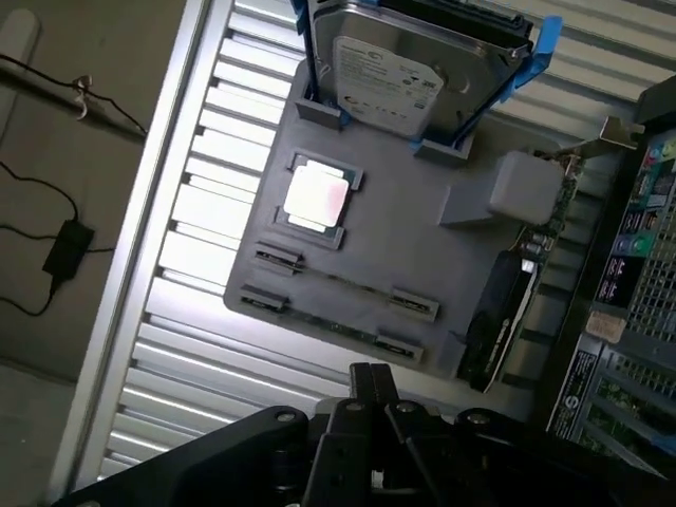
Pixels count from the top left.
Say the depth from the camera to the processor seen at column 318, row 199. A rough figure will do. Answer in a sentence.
The camera is separated from the processor seen at column 318, row 199 by 31 centimeters.
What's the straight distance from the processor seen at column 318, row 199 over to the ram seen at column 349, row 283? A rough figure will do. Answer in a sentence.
The ram seen at column 349, row 283 lies at a distance from the processor seen at column 318, row 199 of about 7 centimeters.
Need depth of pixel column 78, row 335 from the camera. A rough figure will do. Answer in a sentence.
From the viewpoint of this photo, pixel column 78, row 335 is 122 centimeters away.
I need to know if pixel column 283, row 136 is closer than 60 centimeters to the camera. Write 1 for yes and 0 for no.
1
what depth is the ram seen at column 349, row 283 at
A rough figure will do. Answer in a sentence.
The distance between the lens and the ram seen at column 349, row 283 is 33 centimeters.
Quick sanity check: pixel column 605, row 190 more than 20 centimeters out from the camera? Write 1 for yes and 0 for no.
1
